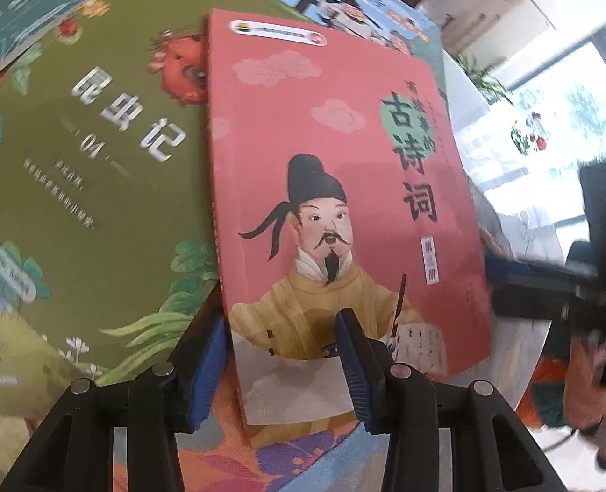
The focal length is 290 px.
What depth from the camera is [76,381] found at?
2.29 inches

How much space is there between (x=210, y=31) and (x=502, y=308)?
9.71 inches

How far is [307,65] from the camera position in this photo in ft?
0.411

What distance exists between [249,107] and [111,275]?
88 millimetres

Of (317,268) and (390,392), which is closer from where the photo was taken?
(390,392)

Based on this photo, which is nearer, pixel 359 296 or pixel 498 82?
pixel 359 296

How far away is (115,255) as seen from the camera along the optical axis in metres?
0.088

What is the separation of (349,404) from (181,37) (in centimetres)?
19.6

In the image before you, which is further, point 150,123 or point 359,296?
point 359,296

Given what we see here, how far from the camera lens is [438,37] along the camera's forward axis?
0.219 metres

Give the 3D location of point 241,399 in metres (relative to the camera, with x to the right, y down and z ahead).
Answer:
(-0.023, 0.061, 0.100)

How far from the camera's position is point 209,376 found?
0.256 feet

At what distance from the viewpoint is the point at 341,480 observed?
0.365ft

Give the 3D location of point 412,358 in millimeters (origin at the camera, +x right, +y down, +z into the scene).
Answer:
(56, 57, 130)

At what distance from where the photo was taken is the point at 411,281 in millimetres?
136

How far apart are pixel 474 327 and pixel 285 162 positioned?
14.7 centimetres

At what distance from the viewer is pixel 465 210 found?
0.522ft

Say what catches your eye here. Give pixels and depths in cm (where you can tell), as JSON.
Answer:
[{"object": "blue book", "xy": [360, 9]}, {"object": "red book", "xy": [331, 139], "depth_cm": 12.7}, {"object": "green book", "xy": [74, 210], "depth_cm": 8.2}, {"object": "teal book", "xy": [28, 24]}]
